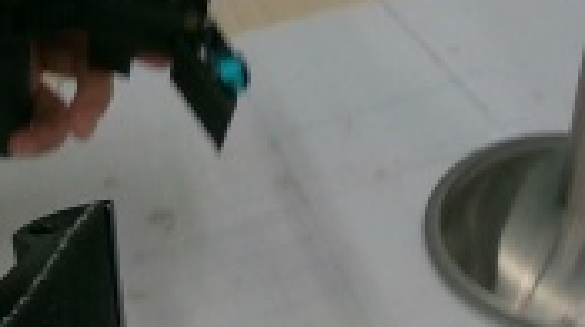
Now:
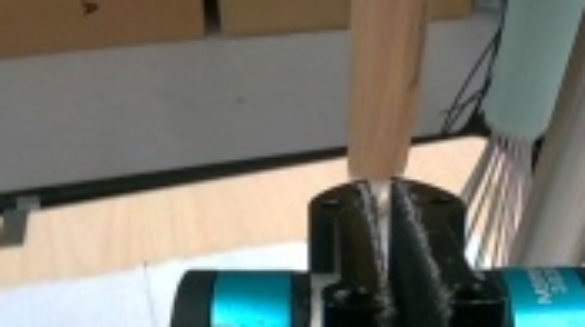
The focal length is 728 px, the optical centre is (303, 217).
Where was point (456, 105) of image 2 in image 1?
hidden
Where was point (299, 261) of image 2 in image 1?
[375, 12]
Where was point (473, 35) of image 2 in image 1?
out of view
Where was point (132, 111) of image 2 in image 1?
hidden
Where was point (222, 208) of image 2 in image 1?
out of view
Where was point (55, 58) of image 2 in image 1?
hidden
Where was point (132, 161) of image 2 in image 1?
hidden
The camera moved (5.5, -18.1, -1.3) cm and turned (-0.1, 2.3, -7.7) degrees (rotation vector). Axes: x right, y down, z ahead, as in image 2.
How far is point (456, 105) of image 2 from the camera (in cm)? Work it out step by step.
Same point in image 1: hidden, so can't triangulate
Estimated depth ≈ 177.0 cm
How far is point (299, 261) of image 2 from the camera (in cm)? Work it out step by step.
Same point in image 1: (375, 12)
Lens distortion: small
Without the rotation = (375, 12) rotated by (0.1, -2.3, 7.7) degrees = (372, 21)
Shift in y = 21 - 261 = -240 px
Pixels from centre = 21 - 217 = -196 px
Depth = (focal length × move down - pixels from centre × move ahead) / shift = (728 × (-18.1) - (-196) × (-1.3)) / (-240) = (-13176.8 - 254.8) / (-240) = -13431.6 / (-240) = 56.0 cm
